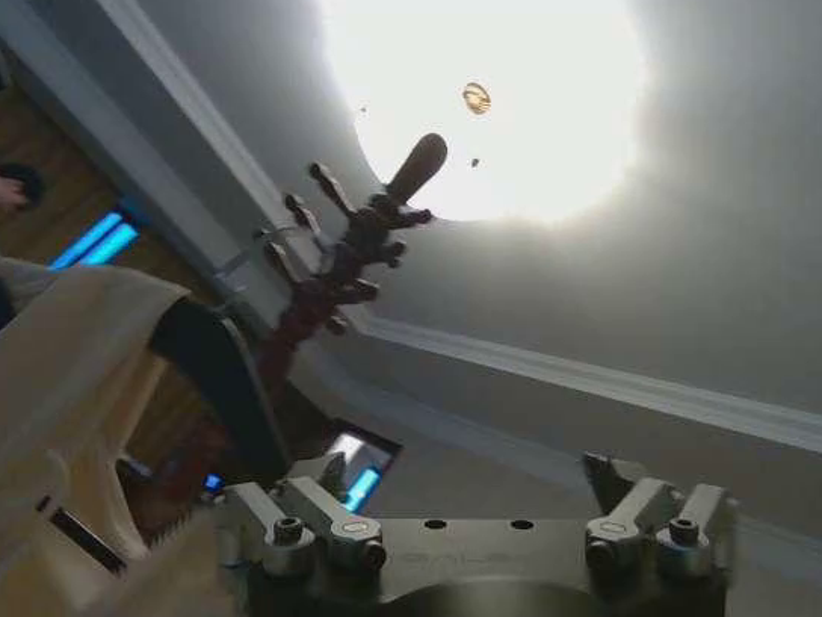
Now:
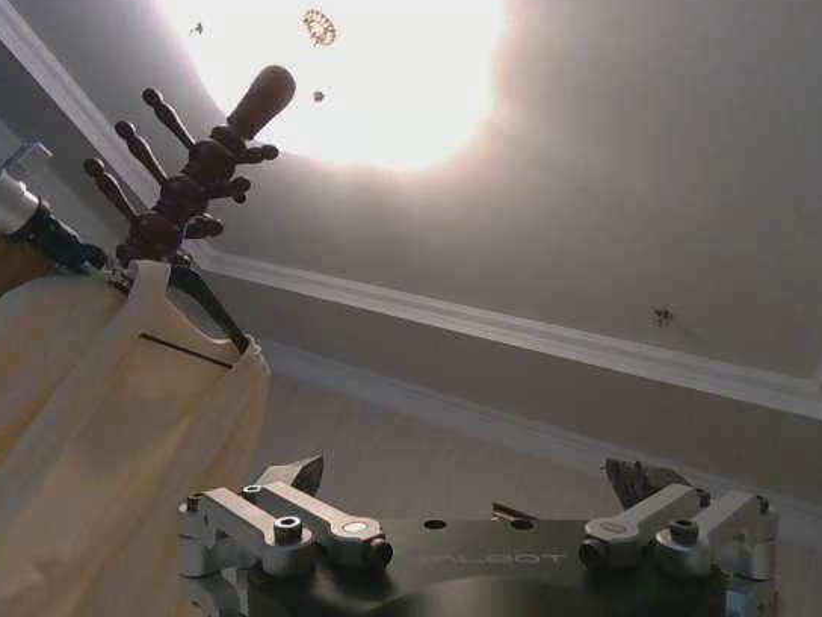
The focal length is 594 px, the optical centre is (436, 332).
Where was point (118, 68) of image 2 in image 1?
[294, 151]
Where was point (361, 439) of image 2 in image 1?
[511, 508]
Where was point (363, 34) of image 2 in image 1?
[518, 98]
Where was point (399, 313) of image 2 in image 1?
[552, 378]
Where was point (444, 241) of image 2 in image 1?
[602, 302]
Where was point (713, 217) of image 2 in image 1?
out of view
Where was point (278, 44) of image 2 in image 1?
[435, 116]
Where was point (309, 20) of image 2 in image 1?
[466, 92]
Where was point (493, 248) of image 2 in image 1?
[656, 310]
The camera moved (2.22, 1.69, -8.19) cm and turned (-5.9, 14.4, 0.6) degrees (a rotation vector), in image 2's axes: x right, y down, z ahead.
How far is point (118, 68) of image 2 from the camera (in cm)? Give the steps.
Match in image 1: (294, 151)
Lens distortion: small
Corrected for the turn = (294, 151) rotated by (5.9, -14.4, -0.6) degrees = (110, 61)
Parallax in x = 110 - 118 = -8 px, too small to triangulate
Depth by eye ≈ 300.6 cm
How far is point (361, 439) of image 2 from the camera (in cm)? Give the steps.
Match in image 1: (511, 508)
Lens distortion: small
Corrected for the turn = (511, 508) rotated by (5.9, -14.4, -0.6) degrees = (362, 443)
Parallax in y = 443 - 439 = 4 px, too small to triangulate
Depth by eye ≈ 432.9 cm
